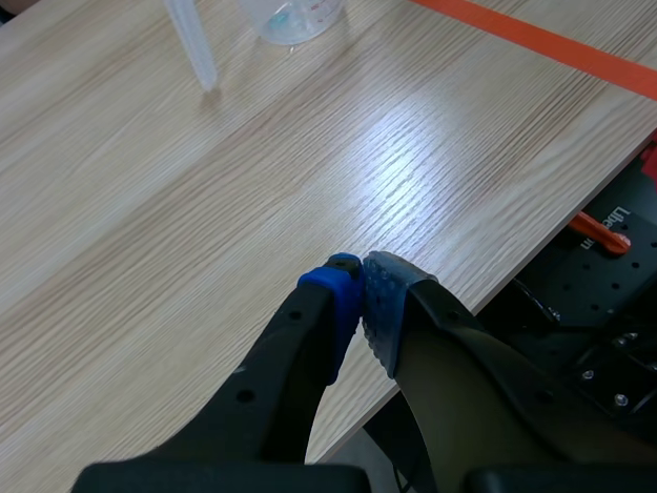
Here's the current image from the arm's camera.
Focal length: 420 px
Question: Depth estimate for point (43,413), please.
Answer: 22.2 centimetres

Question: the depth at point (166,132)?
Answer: 31.1 centimetres

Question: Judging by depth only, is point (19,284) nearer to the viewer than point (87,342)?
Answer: no

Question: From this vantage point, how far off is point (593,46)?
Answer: 24.9 centimetres

